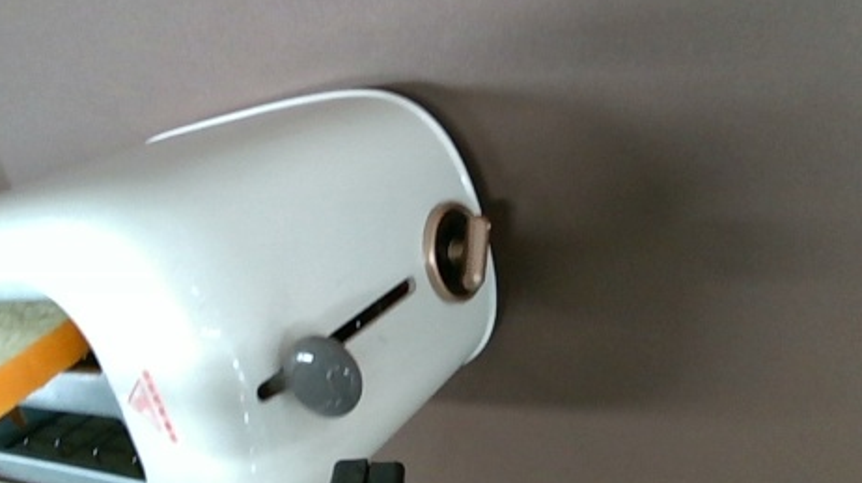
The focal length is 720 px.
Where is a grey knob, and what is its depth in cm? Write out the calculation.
Position in the image: (321, 368)
Opposite edges: (294, 345), (355, 406)
Span in the image = sqrt((355 - 294)^2 + (406 - 345)^2) = 86 px
True span: about 2.3 cm
Depth = focal length * true span / span in the image = 720 * 2.3 / 86 = 19.3 cm
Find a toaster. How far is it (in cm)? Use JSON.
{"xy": [271, 273], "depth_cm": 20.8}
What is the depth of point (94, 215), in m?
0.20
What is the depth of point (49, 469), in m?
0.28
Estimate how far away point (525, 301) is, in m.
0.32
